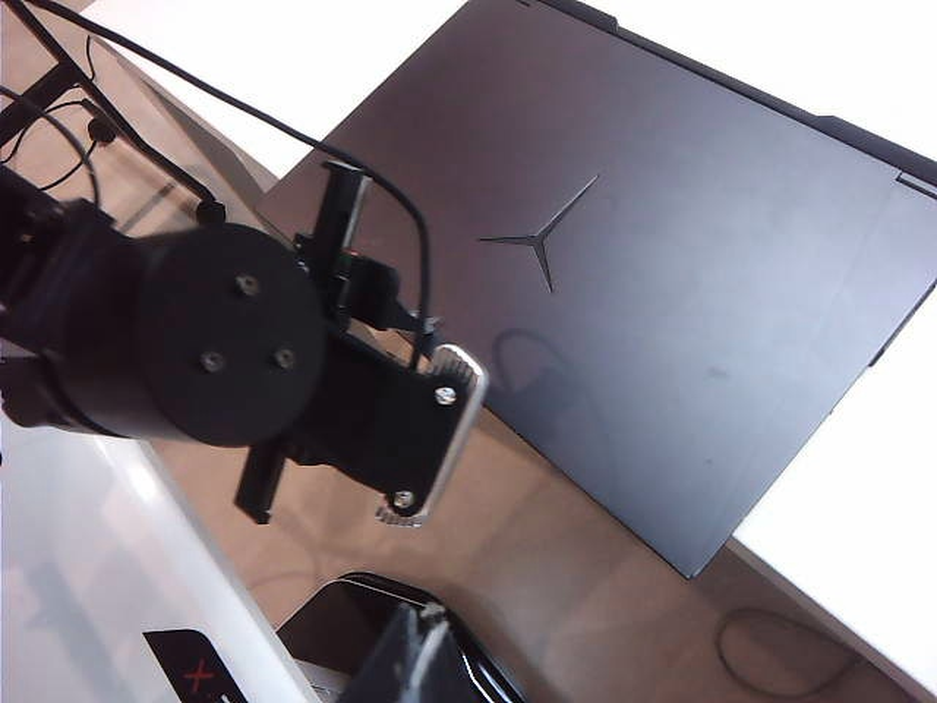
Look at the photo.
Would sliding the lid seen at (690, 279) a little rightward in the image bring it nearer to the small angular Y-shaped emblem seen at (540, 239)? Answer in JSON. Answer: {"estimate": "no"}
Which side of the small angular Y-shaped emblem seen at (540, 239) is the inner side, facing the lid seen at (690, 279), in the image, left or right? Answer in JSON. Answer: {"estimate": "right"}
